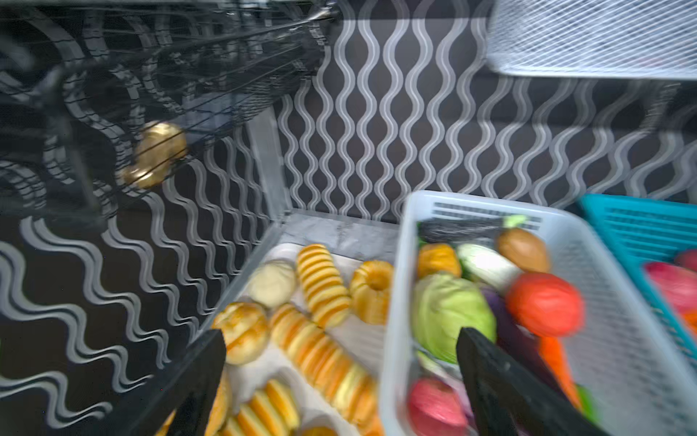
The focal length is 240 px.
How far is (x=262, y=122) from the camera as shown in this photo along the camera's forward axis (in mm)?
490

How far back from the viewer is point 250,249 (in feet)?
1.743

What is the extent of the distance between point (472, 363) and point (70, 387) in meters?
0.380

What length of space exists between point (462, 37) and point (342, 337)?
44.4cm

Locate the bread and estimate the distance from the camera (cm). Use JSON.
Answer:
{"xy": [320, 282], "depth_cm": 36.9}

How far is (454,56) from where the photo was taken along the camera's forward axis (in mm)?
376

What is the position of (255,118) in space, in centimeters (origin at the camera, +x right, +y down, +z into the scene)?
(-17.1, -15.7, 47.7)

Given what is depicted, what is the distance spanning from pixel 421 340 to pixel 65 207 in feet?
1.290

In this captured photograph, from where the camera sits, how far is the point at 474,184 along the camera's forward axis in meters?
0.473

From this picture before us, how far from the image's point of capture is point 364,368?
0.982 feet

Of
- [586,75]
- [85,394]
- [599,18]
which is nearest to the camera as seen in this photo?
[599,18]

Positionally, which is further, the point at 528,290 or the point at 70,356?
the point at 528,290

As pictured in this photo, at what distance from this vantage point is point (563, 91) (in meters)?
0.365

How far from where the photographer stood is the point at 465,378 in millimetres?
91

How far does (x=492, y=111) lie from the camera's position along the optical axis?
40.2 centimetres

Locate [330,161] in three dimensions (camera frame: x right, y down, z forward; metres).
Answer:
(-0.027, -0.087, 0.525)

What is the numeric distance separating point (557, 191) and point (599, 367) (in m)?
0.273

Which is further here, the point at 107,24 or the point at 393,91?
the point at 393,91
